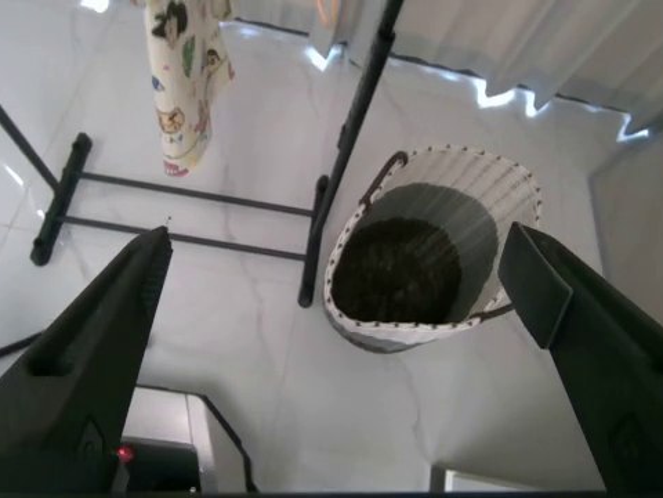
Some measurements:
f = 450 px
The z-distance from the camera to point (183,188) is 1.26 m.
The distance from the camera to point (134,202) is 1.22 m.
The depth of point (420,316) is 1.21 m.
Measured from the camera, point (437,370) is 1.22 m away.
From the lens, point (60,111) is about 1.27 m away.
In camera coordinates, point (642,174) has a depth of 1.43 m.
From the look of it, point (243,199) is 1.28 m from the camera.
